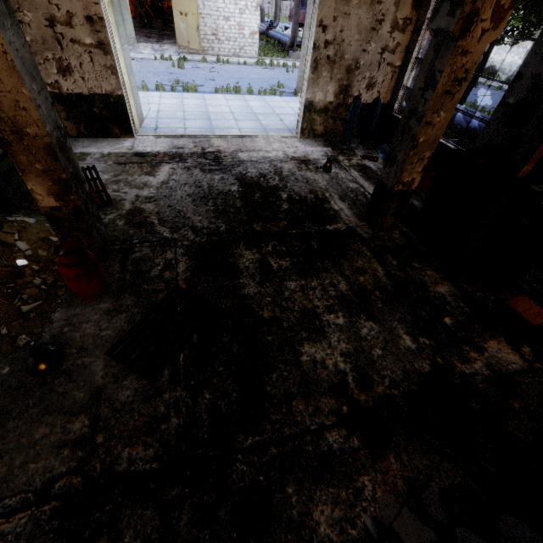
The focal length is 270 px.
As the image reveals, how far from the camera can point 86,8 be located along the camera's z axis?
652cm

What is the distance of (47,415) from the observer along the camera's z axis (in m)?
3.04

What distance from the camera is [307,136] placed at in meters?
9.98

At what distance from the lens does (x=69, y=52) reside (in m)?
6.98

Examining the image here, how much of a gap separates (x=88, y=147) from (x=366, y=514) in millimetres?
10178

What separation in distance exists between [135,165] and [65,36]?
3.34m

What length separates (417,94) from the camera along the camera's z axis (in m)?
4.52

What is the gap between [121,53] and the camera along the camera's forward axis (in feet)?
25.5

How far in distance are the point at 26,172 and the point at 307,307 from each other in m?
4.40

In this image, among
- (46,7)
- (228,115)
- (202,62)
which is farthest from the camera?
(202,62)

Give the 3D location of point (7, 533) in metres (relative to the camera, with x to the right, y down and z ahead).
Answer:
(-2.31, 2.29, 2.38)

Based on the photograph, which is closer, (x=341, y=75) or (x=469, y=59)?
(x=469, y=59)

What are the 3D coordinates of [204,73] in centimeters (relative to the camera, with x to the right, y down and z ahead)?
(-416, -1238, 1697)

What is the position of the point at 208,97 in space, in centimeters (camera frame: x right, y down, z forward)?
(-307, -847, 1319)

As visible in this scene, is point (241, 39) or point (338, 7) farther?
point (241, 39)

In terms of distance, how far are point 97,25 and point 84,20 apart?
0.87 feet

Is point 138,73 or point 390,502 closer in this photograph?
point 390,502

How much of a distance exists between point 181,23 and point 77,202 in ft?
78.7

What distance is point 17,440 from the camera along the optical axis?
2.85 metres

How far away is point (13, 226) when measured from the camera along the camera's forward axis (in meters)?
4.61

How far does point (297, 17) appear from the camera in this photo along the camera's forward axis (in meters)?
22.1

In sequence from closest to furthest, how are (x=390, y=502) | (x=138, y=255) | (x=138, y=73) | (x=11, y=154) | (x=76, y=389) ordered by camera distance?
(x=390, y=502)
(x=76, y=389)
(x=11, y=154)
(x=138, y=255)
(x=138, y=73)

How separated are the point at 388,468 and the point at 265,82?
19350 millimetres
